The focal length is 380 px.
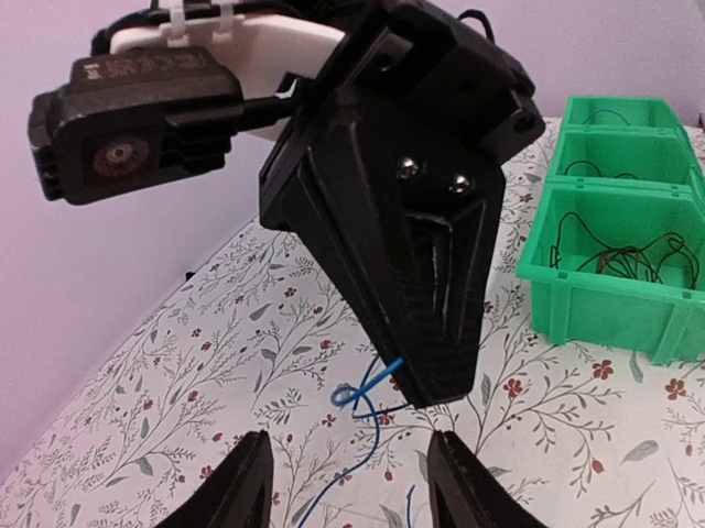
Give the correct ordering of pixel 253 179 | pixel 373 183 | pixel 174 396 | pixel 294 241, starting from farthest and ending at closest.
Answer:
pixel 253 179 → pixel 294 241 → pixel 174 396 → pixel 373 183

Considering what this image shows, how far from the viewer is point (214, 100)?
0.08m

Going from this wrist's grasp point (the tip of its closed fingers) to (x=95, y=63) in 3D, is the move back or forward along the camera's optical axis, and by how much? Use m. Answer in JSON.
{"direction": "back", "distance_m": 0.029}

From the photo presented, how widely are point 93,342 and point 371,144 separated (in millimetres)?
611

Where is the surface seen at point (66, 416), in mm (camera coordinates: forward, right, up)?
(424, -428, -239)

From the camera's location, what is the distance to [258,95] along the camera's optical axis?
0.371 feet

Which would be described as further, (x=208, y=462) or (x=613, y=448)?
(x=208, y=462)

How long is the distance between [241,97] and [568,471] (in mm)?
272

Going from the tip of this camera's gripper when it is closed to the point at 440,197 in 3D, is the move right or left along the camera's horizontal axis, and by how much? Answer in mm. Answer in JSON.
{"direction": "right", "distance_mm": 28}

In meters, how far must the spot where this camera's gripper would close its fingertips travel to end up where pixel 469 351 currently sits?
0.04

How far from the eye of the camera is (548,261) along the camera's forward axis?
0.28m

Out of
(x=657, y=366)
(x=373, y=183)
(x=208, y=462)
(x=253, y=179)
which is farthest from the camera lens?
(x=253, y=179)

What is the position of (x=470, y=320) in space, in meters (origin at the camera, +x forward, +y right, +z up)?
(0.102, 0.035, -0.017)

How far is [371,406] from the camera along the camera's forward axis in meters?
0.29

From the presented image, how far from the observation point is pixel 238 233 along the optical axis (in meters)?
0.65

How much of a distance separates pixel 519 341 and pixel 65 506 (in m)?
0.54

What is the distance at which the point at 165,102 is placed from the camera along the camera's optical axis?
0.07 m

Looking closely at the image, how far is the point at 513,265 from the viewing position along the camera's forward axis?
35.3cm

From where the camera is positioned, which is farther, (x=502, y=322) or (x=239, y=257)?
(x=239, y=257)

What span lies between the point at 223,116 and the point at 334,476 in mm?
267

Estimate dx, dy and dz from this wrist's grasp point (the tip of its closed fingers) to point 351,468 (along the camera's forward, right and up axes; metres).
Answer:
(0.164, 0.002, -0.108)

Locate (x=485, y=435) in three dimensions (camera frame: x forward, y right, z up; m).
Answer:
(0.240, 0.098, -0.127)

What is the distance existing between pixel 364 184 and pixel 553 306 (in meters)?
0.21

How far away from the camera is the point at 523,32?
1.738 ft

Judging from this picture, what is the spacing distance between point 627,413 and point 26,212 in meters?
0.71

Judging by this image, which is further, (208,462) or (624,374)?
(208,462)

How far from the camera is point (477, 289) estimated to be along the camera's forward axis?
106 mm
